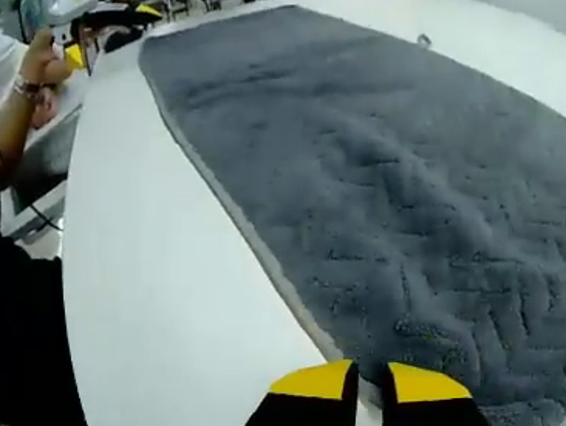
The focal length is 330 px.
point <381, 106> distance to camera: 254 mm.
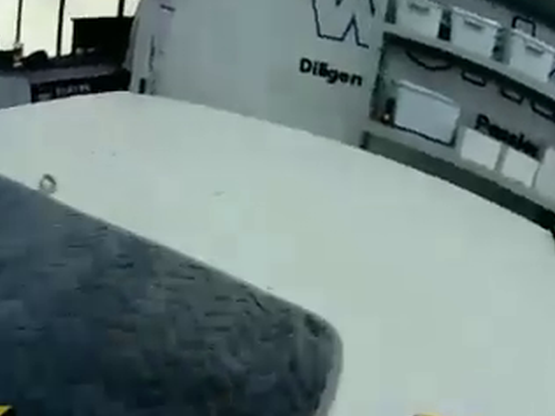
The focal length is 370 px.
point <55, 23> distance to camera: 3602 mm.
